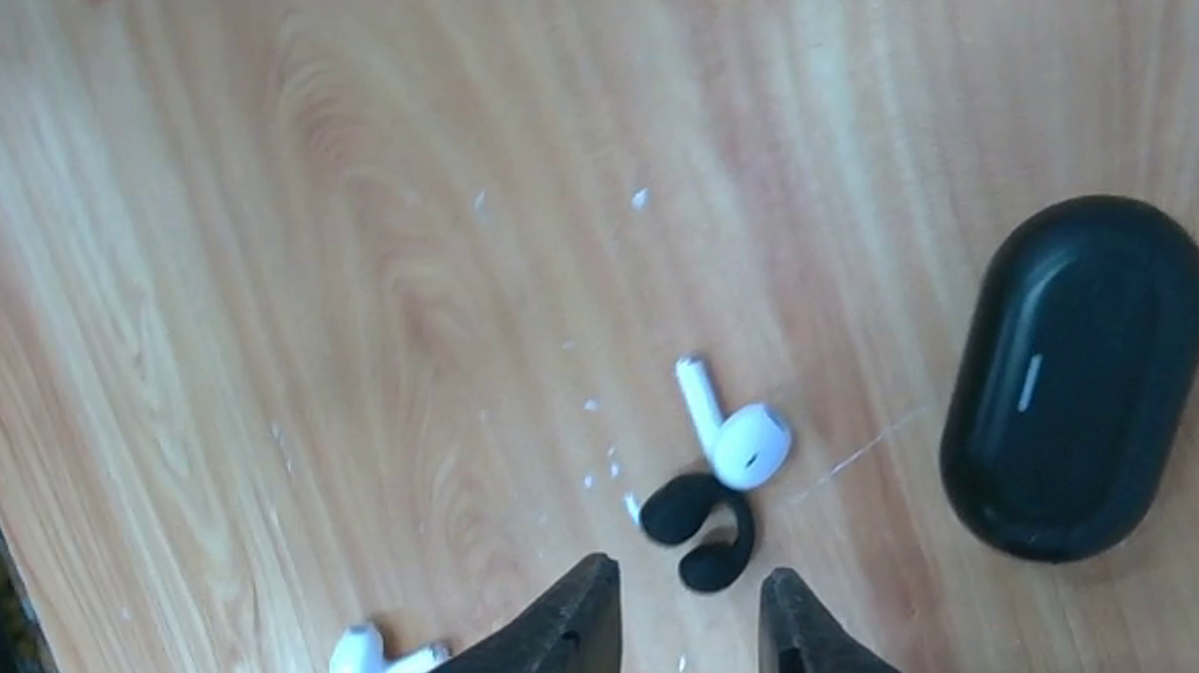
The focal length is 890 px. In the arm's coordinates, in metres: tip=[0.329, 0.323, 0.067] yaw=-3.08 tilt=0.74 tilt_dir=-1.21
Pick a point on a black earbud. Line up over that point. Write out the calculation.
Black earbud: pixel (678, 507)
Going straight down, the gripper lands at: (756, 514)
Error right in the picture ≈ -0.016 m
Error up in the picture ≈ 0.003 m
Picture right, in the arm's axes = (cos(yaw), sin(yaw)) = (cos(-3.08), sin(-3.08)) = (-0.998, -0.062)
Picture up, in the arm's axes = (-sin(yaw), cos(yaw)) = (0.062, -0.998)
Move = error right × picture right + error up × picture up = -0.016 × (-0.998, -0.062) + 0.003 × (0.062, -0.998) = (0.016, -0.002) m
New position = tip + move = (0.329, 0.323) + (0.016, -0.002) = (0.345, 0.321) m
Length of the move = √(0.016² + (-0.002)²) = 0.016 m
Lined up before moving (within 0.02 m)? 0.016 < 0.02, so yes
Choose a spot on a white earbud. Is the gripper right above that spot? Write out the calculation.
White earbud: pixel (746, 439)
Going straight down, the gripper lands at: (756, 514)
Error right in the picture ≈ 0.000 m
Error up in the picture ≈ 0.018 m
Picture right, in the arm's axes = (cos(yaw), sin(yaw)) = (cos(-3.08), sin(-3.08)) = (-0.998, -0.062)
Picture up, in the arm's axes = (-sin(yaw), cos(yaw)) = (0.062, -0.998)
Move = error right × picture right + error up × picture up = 0.000 × (-0.998, -0.062) + 0.018 × (0.062, -0.998) = (0.001, -0.018) m
New position = tip + move = (0.329, 0.323) + (0.001, -0.018) = (0.330, 0.305) m
Length of the move = √(0.001² + (-0.018)²) = 0.018 m
Lined up (within 0.02 m)? 0.018 < 0.02, so yes
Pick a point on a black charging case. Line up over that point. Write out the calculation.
Black charging case: pixel (1092, 315)
Going straight down, the gripper lands at: (756, 514)
Error right in the picture ≈ 0.065 m
Error up in the picture ≈ 0.043 m
Picture right, in the arm's axes = (cos(yaw), sin(yaw)) = (cos(-3.08), sin(-3.08)) = (-0.998, -0.062)
Picture up, in the arm's axes = (-sin(yaw), cos(yaw)) = (0.062, -0.998)
Move = error right × picture right + error up × picture up = 0.065 × (-0.998, -0.062) + 0.043 × (0.062, -0.998) = (-0.062, -0.047) m
New position = tip + move = (0.329, 0.323) + (-0.062, -0.047) = (0.267, 0.276) m
Length of the move = √((-0.062)² + (-0.047)²) = 0.078 m
Lined up before moving (within 0.02 m)? 0.078 ≥ 0.02, so no
